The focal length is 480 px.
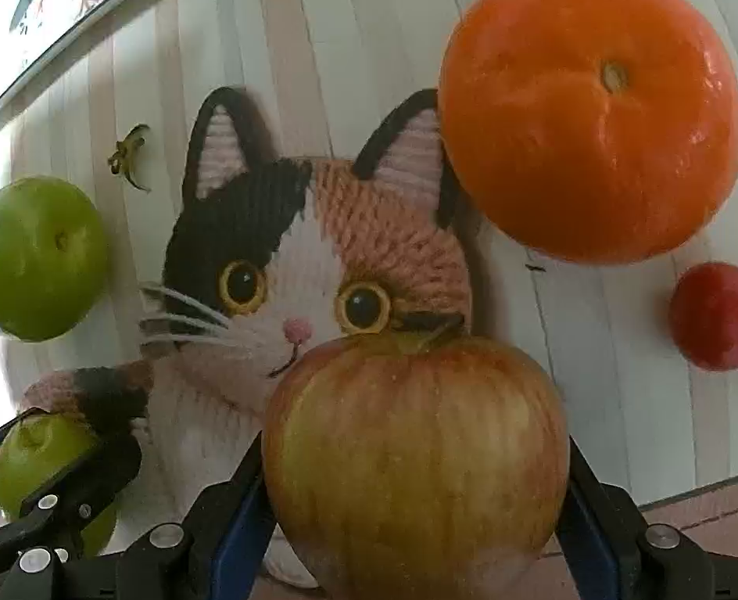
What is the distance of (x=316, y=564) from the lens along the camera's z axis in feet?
0.264

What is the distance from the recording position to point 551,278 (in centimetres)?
11.6

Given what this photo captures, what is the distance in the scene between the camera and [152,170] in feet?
0.487

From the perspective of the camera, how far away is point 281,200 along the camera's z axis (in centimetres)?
13.5

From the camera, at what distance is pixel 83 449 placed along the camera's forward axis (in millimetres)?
149

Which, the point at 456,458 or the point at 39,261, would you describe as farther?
the point at 39,261

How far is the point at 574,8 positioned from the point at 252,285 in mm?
111

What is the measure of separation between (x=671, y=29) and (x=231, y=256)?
12.7 cm

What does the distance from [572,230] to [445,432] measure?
1.60 inches

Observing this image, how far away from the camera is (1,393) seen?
0.192m

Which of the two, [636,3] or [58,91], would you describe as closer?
[636,3]

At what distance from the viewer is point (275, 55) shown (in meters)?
0.132

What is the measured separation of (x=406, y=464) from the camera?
0.230 feet

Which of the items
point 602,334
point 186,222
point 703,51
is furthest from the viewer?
point 186,222

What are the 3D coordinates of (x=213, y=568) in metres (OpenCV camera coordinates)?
(-0.026, 0.043, 0.067)

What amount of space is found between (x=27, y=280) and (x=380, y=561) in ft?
0.406

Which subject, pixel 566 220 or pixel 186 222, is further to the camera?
pixel 186 222

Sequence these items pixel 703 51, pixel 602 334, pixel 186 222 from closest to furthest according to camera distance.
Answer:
pixel 703 51 → pixel 602 334 → pixel 186 222

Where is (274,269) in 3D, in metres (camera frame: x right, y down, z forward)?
(-0.027, -0.009, 0.137)

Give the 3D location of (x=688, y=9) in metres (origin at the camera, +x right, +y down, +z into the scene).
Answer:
(0.056, -0.053, 0.061)

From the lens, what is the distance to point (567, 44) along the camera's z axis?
0.068 m

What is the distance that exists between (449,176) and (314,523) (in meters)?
0.088

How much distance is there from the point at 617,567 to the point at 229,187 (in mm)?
137
